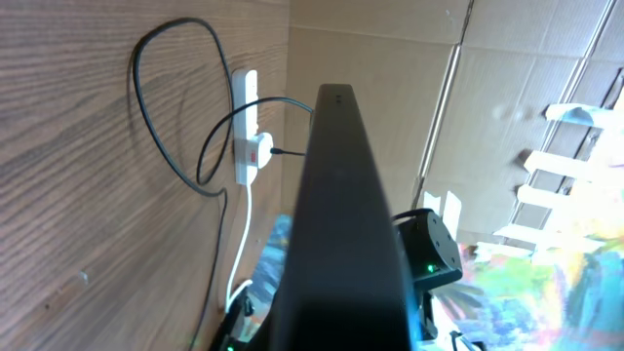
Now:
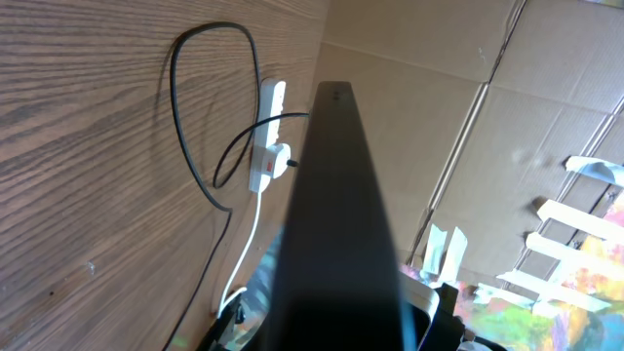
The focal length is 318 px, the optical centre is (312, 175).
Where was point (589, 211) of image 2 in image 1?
[573, 156]
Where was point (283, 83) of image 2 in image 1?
[254, 72]
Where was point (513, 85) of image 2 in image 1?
[484, 43]
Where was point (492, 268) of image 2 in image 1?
[489, 226]
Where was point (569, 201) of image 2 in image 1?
[554, 149]
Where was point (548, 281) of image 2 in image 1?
[543, 230]
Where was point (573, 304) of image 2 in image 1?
[570, 248]
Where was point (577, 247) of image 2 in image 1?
[567, 193]
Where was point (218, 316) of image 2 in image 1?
[227, 311]
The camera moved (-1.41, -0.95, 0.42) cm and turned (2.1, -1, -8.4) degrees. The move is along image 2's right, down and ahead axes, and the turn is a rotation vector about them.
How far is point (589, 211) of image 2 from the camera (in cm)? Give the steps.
In image 1: (573, 156)
Lens distortion: small
Corrected for the turn = (573, 156) rotated by (-2.1, 1, 8.4) degrees = (582, 207)
Parallax in x = 582 - 589 = -7 px, too small to triangulate
Depth: about 84.6 cm
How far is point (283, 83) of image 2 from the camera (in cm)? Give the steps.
In image 1: (254, 72)
Lens distortion: small
Corrected for the turn = (254, 72) rotated by (-2.1, 1, 8.4) degrees = (275, 78)
Parallax in x = 275 - 283 = -8 px, too small to triangulate
Depth: about 52.7 cm
